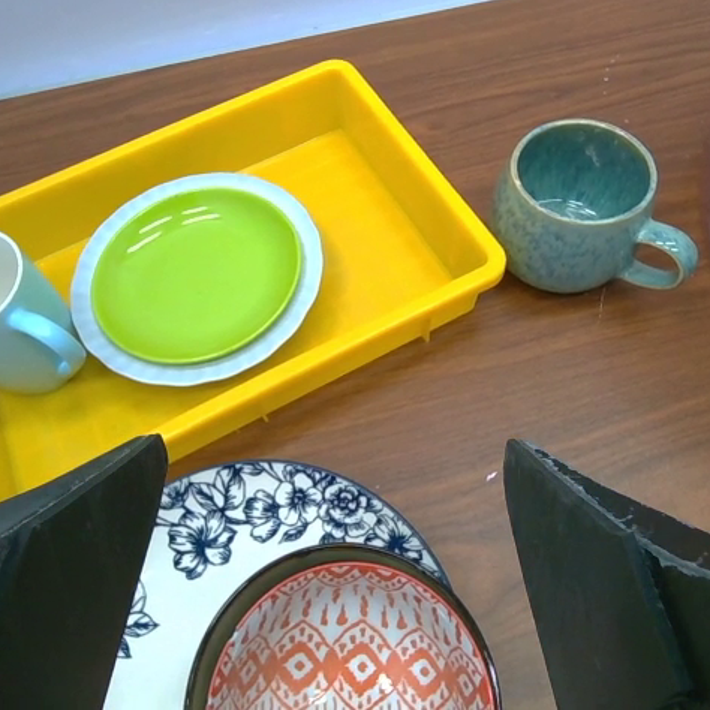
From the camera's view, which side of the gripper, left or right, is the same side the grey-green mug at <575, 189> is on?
Right

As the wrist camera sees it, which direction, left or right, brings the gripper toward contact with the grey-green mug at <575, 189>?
Right

